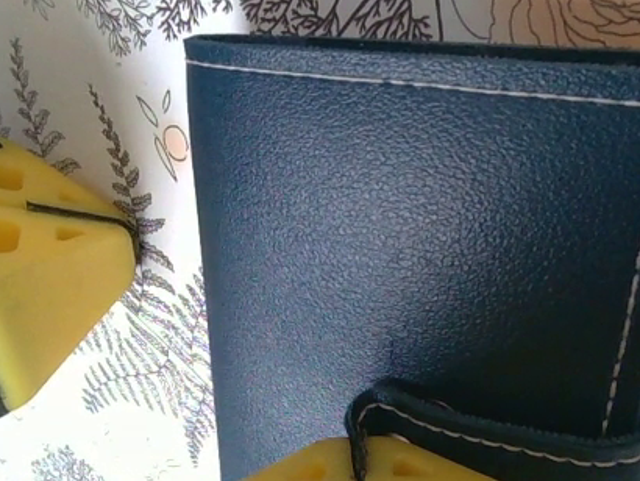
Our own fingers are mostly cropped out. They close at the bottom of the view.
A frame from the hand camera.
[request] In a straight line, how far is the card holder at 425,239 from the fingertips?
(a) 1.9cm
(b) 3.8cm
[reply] b
